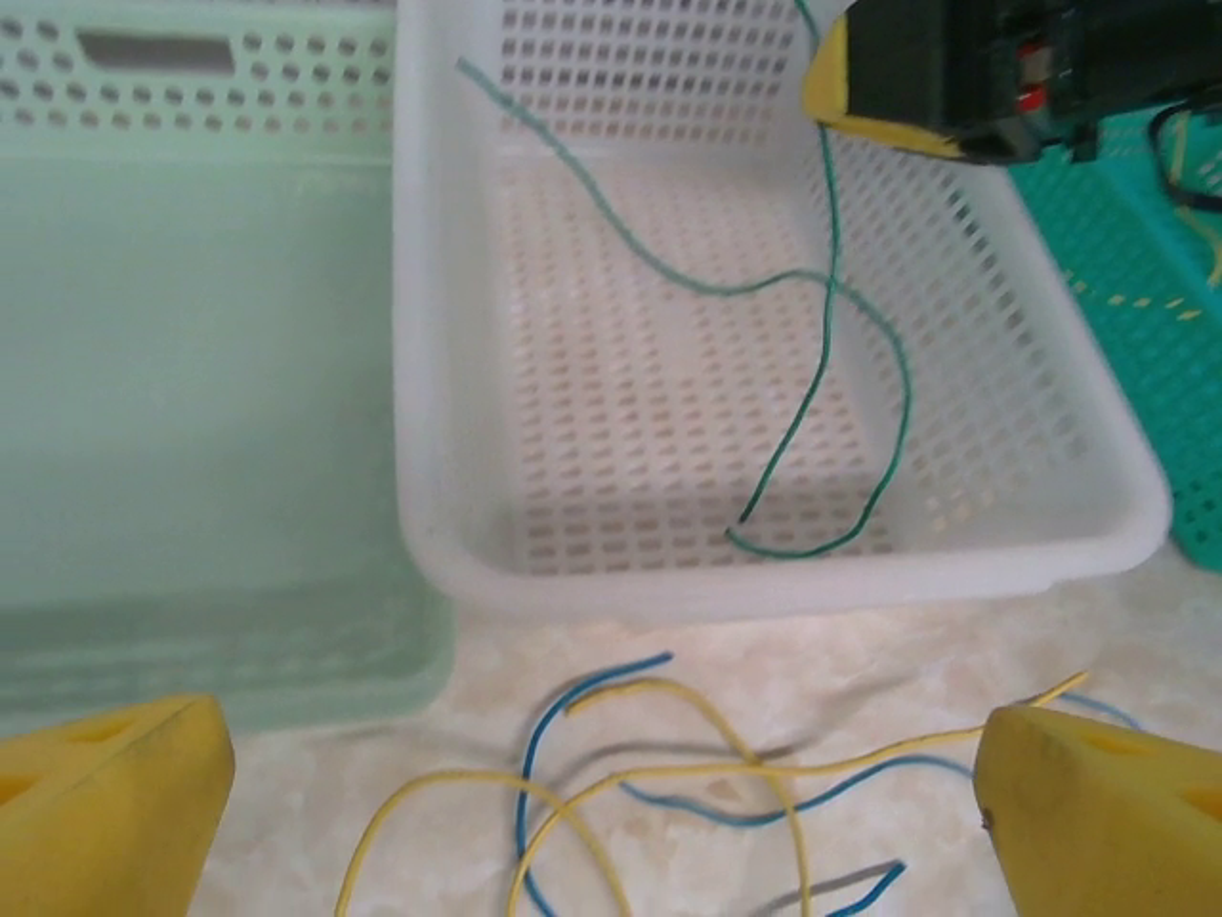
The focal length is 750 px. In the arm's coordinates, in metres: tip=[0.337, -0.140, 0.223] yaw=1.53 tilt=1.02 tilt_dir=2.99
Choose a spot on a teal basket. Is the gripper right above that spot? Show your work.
Teal basket: pixel (1138, 266)
Where the gripper would land: (499, 858)
Offset right in the image ≈ 0.274 m
Offset up in the image ≈ 0.242 m
Image right, in the arm's axes = (cos(yaw), sin(yaw)) = (cos(1.53), sin(1.53)) = (0.041, 0.999)
Image up, in the arm's axes = (-sin(yaw), cos(yaw)) = (-0.999, 0.041)
Move = offset right * image right + offset up * image up = 0.274 * (0.041, 0.999) + 0.242 * (-0.999, 0.041) = (-0.231, 0.284) m
Goal = tip + move = (0.337, -0.140) + (-0.231, 0.284) = (0.106, 0.144) m
Length of the move = sqrt((-0.231)^2 + 0.284^2) = 0.366 m
Lined up (within 0.02 m)? 0.366 >= 0.02, so no
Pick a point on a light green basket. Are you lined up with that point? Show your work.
Light green basket: pixel (201, 526)
Where the gripper would land: (499, 858)
Offset right in the image ≈ -0.132 m
Offset up in the image ≈ 0.120 m
Image right, in the arm's axes = (cos(yaw), sin(yaw)) = (cos(1.53), sin(1.53)) = (0.041, 0.999)
Image up, in the arm's axes = (-sin(yaw), cos(yaw)) = (-0.999, 0.041)
Move = offset right * image right + offset up * image up = -0.132 * (0.041, 0.999) + 0.120 * (-0.999, 0.041) = (-0.125, -0.127) m
Goal = tip + move = (0.337, -0.140) + (-0.125, -0.127) = (0.212, -0.267) m
Length of the move = sqrt((-0.125)^2 + (-0.127)^2) = 0.178 m
Lined up (within 0.02 m)? 0.178 >= 0.02, so no
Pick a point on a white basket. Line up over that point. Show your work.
White basket: pixel (596, 411)
Where the gripper would land: (499, 858)
Offset right in the image ≈ 0.032 m
Offset up in the image ≈ 0.189 m
Image right, in the arm's axes = (cos(yaw), sin(yaw)) = (cos(1.53), sin(1.53)) = (0.041, 0.999)
Image up, in the arm's axes = (-sin(yaw), cos(yaw)) = (-0.999, 0.041)
Move = offset right * image right + offset up * image up = 0.032 * (0.041, 0.999) + 0.189 * (-0.999, 0.041) = (-0.187, 0.040) m
Goal = tip + move = (0.337, -0.140) + (-0.187, 0.040) = (0.150, -0.100) m
Length of the move = sqrt((-0.187)^2 + 0.040^2) = 0.191 m
Lined up already (within 0.02 m)? 0.191 >= 0.02, so no
